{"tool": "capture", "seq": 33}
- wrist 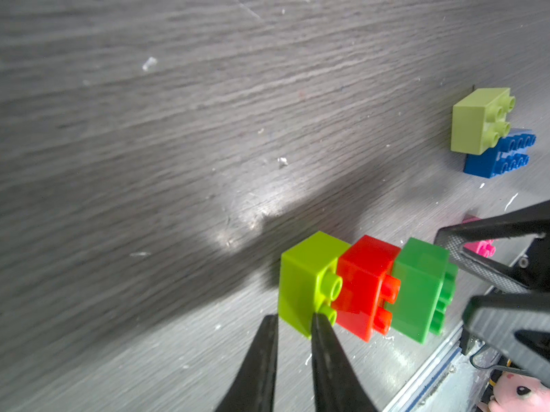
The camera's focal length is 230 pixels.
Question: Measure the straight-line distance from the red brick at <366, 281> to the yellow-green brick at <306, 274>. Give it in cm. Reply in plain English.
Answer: 2.5 cm

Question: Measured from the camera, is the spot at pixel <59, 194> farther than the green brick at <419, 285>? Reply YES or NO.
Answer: NO

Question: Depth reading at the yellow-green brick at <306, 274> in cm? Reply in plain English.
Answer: Its depth is about 8.9 cm.

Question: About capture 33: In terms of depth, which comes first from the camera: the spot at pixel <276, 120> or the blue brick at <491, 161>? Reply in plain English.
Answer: The spot at pixel <276, 120> is in front.

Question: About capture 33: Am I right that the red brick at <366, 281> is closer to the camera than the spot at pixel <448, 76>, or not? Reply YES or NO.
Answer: YES

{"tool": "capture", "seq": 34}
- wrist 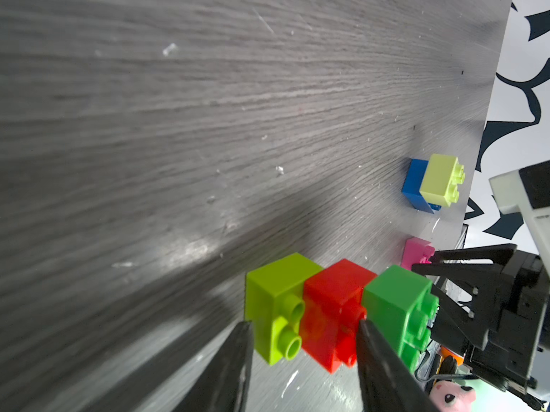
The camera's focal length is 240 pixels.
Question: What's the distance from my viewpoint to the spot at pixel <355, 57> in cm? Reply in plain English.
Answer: Its depth is about 11.4 cm.

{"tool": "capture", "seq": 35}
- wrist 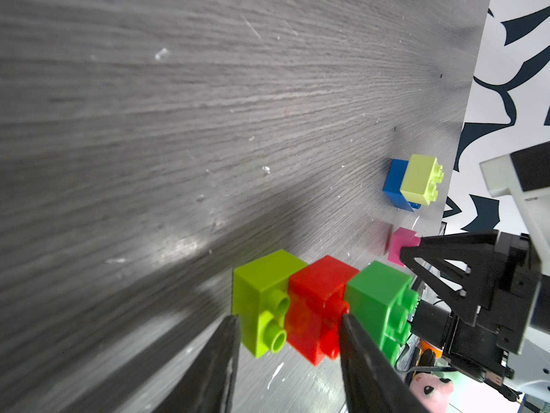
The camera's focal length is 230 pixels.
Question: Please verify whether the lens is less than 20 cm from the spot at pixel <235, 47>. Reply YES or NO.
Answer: YES

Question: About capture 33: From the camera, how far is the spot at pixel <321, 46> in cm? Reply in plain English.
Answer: It's about 8.7 cm away.

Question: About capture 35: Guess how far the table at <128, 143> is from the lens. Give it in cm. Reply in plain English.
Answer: Approximately 6.4 cm.

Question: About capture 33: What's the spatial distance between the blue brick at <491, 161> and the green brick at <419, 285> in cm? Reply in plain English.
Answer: It's about 13.5 cm.

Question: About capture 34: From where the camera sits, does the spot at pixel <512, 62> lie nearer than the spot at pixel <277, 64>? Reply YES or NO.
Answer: NO

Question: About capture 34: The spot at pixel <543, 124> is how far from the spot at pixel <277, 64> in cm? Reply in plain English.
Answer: That's roughly 66.2 cm.

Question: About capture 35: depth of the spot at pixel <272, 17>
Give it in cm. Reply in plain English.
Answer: 8.4 cm, roughly.

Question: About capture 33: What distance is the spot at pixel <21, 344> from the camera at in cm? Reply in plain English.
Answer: 7.6 cm, roughly.

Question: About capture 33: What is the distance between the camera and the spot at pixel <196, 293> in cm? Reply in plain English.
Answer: It's roughly 9.9 cm from the lens.

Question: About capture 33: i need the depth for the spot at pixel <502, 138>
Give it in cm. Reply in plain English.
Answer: About 15.3 cm.

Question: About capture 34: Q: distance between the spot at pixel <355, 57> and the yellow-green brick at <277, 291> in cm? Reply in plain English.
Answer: ~11.0 cm

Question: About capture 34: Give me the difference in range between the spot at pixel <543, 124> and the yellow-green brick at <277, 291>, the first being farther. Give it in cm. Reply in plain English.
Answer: 34.3 cm.

